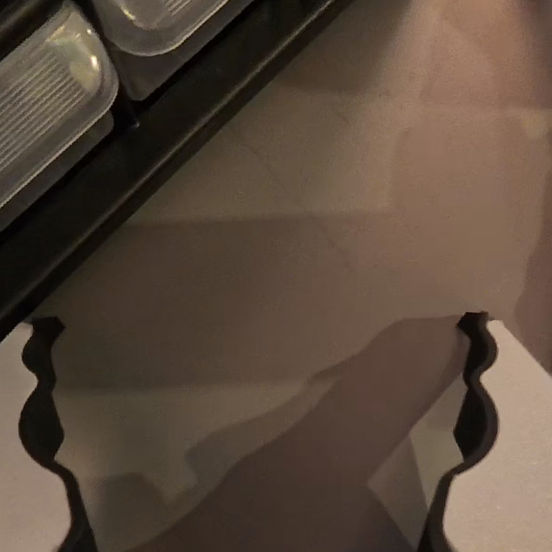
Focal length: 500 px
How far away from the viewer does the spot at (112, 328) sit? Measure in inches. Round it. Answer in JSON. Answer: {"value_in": 6}
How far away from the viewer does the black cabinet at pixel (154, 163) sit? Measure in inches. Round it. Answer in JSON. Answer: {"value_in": 6}
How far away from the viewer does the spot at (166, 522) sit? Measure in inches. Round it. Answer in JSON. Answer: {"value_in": 5}
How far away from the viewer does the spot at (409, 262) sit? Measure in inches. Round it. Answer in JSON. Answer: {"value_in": 6}
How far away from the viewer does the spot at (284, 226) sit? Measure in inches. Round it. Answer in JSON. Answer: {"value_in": 6}
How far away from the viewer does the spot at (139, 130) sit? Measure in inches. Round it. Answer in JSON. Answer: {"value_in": 6}
